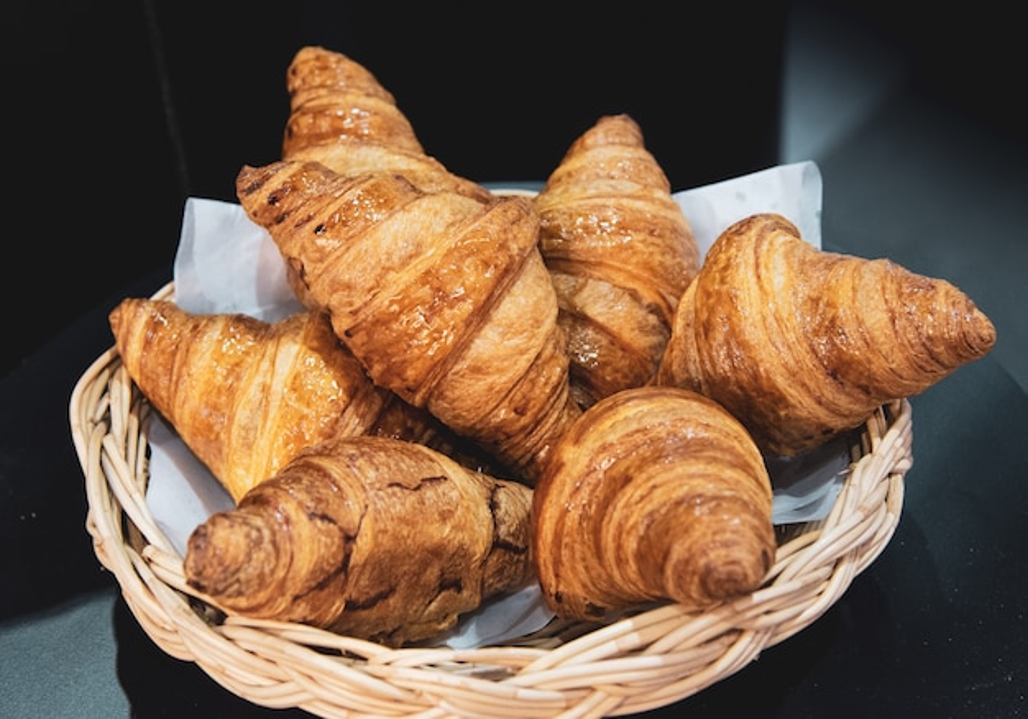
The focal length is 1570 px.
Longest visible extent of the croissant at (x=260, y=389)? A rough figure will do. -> 14 centimetres
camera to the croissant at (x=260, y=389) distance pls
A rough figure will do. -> 53 centimetres
